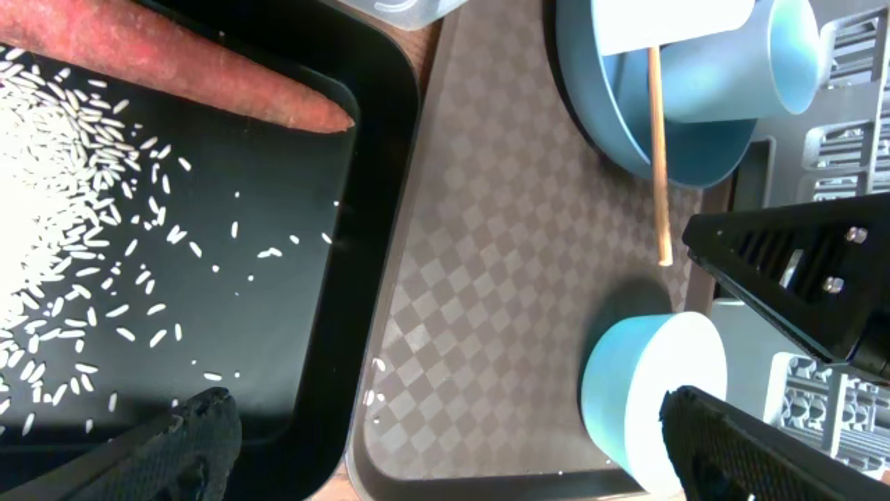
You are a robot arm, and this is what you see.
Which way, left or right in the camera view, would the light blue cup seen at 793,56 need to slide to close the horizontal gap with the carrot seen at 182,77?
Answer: Left.
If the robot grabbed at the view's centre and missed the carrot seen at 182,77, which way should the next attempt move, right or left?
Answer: Left.
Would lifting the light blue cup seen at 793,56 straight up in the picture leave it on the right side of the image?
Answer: Yes.
